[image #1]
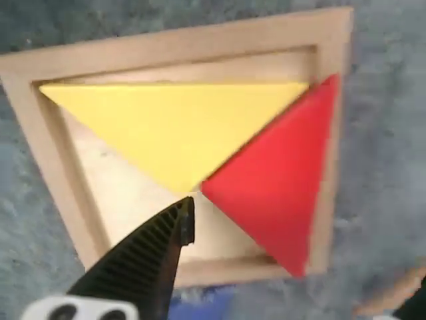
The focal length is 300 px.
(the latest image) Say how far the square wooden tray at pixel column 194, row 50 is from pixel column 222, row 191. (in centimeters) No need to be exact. 6cm.
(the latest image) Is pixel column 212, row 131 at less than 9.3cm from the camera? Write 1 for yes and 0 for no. 0
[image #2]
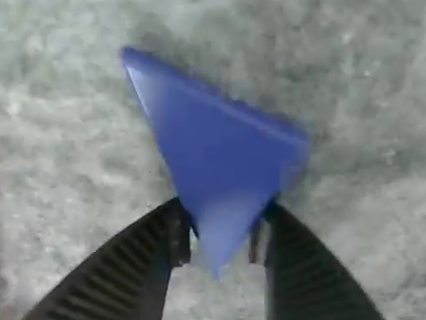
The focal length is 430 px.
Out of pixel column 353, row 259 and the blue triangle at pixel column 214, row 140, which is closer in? The blue triangle at pixel column 214, row 140.
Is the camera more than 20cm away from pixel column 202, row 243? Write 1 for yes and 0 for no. 0
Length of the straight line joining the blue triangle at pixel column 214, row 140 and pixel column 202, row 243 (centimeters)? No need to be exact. 3cm.
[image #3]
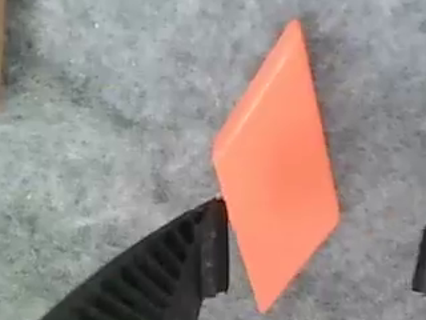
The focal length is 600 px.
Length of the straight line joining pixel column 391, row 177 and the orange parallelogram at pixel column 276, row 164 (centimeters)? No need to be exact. 3cm.
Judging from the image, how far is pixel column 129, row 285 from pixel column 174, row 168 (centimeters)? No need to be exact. 5cm.
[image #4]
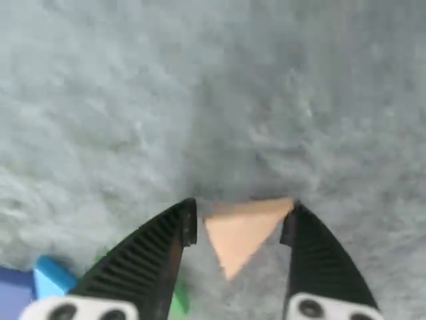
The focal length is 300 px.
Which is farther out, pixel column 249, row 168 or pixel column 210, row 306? Pixel column 210, row 306.
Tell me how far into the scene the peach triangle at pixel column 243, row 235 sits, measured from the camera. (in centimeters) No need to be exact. 11cm.
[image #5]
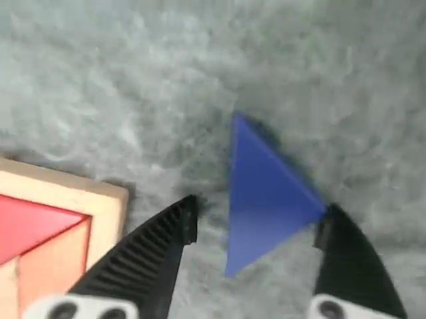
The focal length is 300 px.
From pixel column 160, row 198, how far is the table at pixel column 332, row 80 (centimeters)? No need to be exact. 8cm.
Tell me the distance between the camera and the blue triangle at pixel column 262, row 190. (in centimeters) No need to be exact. 11cm.
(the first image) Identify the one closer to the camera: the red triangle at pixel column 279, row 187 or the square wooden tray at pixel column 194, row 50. The square wooden tray.
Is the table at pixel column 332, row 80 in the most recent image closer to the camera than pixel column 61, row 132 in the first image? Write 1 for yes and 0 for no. 1
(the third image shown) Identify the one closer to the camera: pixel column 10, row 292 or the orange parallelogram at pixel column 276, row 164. The orange parallelogram at pixel column 276, row 164.
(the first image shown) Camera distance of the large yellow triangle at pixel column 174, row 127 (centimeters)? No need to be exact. 12cm.
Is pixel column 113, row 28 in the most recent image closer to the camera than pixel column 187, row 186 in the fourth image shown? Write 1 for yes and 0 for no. 1
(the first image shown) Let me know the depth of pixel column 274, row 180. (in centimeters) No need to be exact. 13cm.
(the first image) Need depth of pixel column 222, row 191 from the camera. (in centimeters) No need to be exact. 13cm.
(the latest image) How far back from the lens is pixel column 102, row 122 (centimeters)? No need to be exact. 11cm.
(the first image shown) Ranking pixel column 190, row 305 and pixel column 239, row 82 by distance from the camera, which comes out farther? Pixel column 190, row 305.
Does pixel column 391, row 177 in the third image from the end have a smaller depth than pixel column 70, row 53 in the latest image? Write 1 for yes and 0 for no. 0
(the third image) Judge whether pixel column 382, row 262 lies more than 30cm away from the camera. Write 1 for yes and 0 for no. 0
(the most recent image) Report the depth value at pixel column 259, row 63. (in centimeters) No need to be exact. 10cm.
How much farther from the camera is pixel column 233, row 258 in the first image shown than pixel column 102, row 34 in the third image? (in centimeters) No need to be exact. 3cm.
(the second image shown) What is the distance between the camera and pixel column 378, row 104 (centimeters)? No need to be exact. 10cm.
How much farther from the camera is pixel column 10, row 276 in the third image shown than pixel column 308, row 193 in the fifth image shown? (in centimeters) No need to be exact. 6cm.
